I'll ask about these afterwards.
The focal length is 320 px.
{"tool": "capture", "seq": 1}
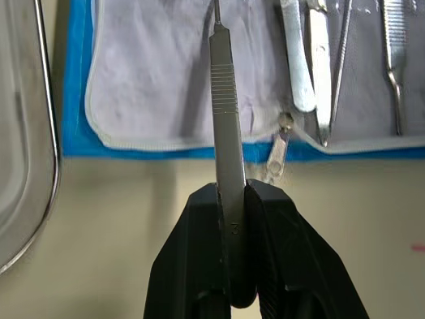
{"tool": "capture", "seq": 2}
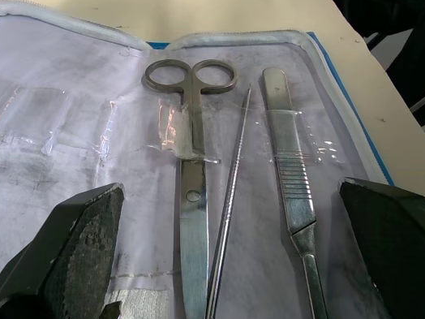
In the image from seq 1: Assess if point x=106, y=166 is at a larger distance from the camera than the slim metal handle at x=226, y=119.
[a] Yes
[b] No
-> a
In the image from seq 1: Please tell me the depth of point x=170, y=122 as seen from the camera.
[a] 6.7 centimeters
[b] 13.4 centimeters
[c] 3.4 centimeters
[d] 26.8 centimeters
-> b
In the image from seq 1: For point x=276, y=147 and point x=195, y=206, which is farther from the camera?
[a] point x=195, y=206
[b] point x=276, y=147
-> b
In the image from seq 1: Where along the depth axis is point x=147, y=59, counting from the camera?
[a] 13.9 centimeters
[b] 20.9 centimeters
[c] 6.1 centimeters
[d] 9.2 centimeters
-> a
